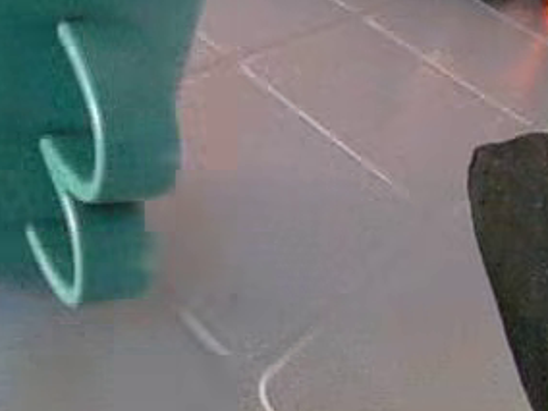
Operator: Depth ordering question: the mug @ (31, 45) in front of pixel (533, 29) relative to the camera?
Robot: yes
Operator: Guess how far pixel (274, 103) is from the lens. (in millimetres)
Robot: 305 millimetres
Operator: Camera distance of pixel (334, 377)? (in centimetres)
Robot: 20.1 centimetres
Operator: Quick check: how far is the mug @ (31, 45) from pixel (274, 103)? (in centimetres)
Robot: 17.9 centimetres
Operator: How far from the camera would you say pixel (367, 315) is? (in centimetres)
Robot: 22.2 centimetres
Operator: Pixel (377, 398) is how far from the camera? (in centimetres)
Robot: 20.0 centimetres
